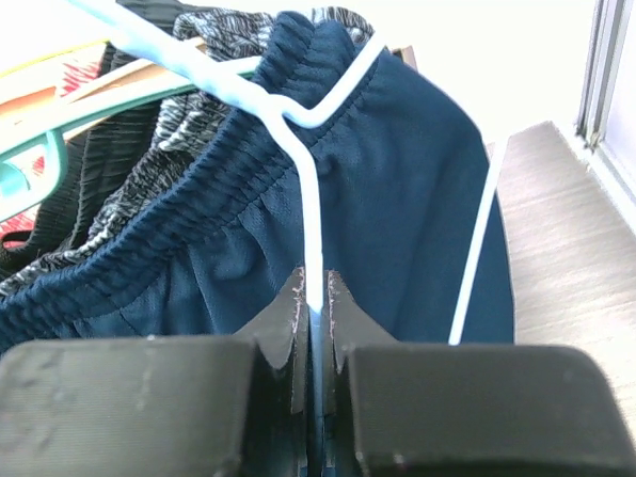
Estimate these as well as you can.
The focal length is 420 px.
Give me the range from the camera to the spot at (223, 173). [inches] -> 6.2 in
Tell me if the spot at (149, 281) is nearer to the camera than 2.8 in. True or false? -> False
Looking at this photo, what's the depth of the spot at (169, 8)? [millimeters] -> 203 mm
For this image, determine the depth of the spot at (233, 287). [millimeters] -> 193 mm
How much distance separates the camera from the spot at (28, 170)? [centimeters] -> 15.8 cm
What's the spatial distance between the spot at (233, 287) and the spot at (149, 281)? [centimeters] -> 3.6 cm
